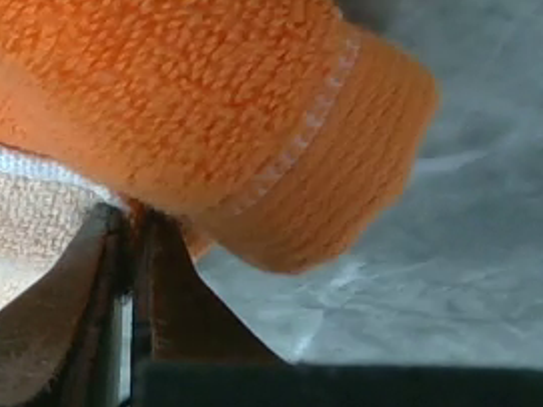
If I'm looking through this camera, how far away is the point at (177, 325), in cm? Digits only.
8.9
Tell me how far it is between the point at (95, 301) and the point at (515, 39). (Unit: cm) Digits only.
6.7
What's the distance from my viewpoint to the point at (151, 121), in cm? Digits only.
10.3
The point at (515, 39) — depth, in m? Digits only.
0.112
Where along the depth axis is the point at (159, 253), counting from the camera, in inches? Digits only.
4.5
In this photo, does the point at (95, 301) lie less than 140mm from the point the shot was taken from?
yes
